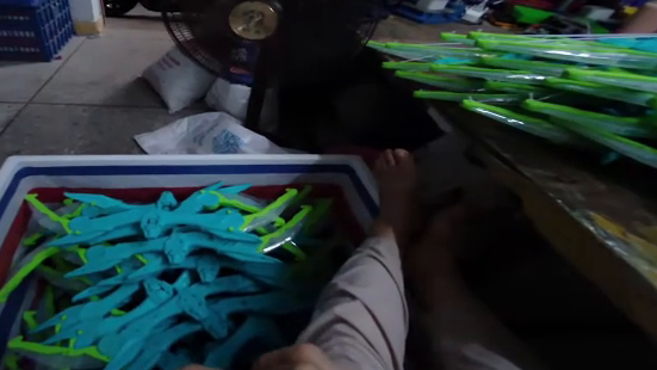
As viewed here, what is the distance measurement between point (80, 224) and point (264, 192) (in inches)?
17.81

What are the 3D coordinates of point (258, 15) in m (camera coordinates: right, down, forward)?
(-0.136, -0.466, 0.700)

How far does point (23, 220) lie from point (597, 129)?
109.0cm

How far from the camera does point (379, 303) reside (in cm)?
59.3

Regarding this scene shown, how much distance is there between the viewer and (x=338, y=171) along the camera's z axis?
3.222 feet

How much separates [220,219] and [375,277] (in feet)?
1.18

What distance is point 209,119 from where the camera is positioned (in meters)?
1.34

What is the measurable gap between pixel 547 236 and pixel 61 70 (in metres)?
2.31

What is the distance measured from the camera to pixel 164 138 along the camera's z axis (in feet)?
4.45

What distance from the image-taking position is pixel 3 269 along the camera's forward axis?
671 millimetres

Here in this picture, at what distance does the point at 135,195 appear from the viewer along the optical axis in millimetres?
858

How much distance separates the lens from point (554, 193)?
56.6 centimetres

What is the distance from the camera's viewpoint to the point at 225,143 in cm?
117.5

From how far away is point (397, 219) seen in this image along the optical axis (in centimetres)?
73.7

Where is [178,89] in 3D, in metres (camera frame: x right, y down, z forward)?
(-0.672, -0.574, 1.533)

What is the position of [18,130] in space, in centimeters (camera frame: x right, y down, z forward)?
(-126.3, -27.2, 122.6)

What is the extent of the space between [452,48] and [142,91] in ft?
5.10
